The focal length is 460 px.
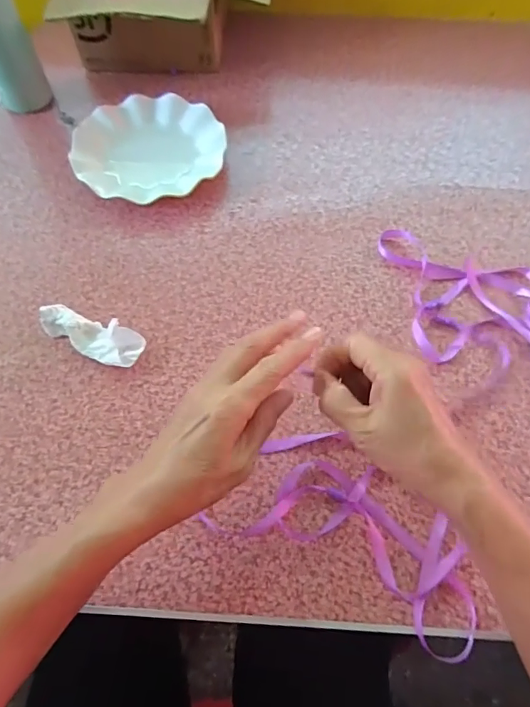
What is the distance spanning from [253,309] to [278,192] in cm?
16.7

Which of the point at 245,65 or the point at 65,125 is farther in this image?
the point at 245,65

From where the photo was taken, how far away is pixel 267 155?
22.61 inches

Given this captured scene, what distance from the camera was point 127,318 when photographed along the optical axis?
46.3cm

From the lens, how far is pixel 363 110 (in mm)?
609

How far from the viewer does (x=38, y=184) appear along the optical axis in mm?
545

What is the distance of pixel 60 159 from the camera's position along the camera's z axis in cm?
56.0

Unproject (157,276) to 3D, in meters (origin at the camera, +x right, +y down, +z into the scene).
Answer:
(-0.114, -0.082, 0.487)

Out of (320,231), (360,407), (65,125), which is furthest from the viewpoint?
(65,125)

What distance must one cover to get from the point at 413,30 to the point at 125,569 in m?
0.83

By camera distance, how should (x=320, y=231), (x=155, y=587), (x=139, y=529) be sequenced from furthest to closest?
(x=320, y=231) > (x=155, y=587) > (x=139, y=529)

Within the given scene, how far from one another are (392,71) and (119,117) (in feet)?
1.27

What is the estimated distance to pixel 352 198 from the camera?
1.769 ft

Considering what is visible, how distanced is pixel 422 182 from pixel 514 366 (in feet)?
0.83

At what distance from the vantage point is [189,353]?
44.9cm

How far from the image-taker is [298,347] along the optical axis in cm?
31.7

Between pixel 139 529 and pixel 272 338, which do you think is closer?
pixel 139 529

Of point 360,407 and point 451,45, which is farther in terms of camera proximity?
point 451,45

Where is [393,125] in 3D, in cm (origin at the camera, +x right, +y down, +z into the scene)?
(16.9, -30.0, 60.1)

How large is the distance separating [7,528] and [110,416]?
0.12m

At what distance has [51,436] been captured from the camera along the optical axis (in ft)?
1.34

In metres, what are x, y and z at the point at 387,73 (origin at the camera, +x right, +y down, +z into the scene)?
(0.175, -0.397, 0.650)

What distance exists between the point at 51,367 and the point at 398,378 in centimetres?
32.4
